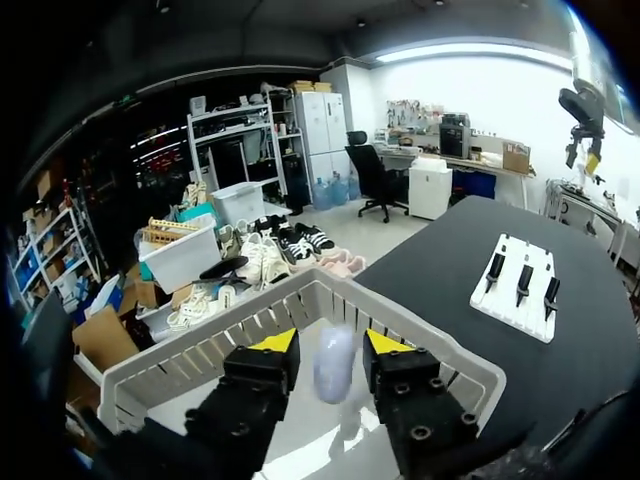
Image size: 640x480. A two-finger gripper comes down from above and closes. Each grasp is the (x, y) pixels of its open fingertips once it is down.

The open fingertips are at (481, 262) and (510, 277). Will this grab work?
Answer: Yes

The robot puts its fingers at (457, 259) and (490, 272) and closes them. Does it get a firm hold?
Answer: No

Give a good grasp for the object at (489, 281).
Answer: [[482, 270], [503, 280]]

